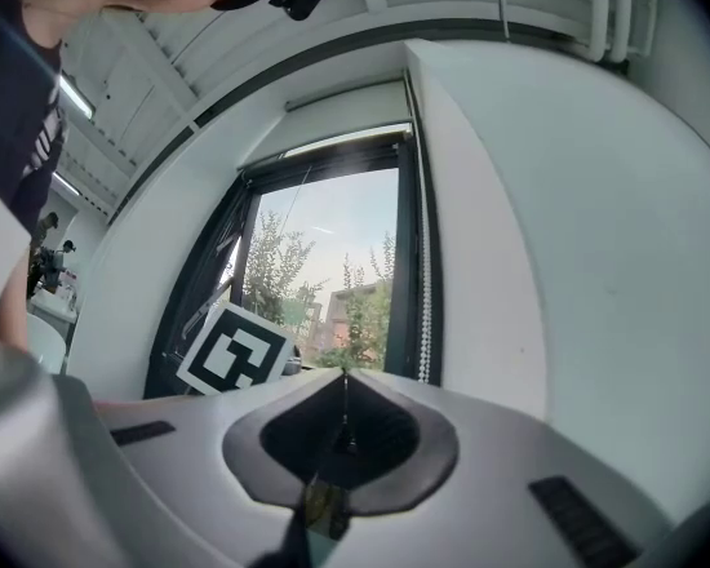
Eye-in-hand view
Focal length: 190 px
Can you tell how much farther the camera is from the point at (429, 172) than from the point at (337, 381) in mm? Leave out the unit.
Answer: 259
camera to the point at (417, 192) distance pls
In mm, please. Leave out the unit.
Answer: 395
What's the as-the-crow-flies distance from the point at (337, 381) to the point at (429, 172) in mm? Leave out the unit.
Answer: 417
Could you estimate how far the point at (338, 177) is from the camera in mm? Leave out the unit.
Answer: 687
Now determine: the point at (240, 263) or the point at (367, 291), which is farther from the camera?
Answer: point at (240, 263)
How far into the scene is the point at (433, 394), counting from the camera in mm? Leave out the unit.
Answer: 77
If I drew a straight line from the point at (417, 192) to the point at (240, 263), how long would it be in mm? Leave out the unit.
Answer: 697
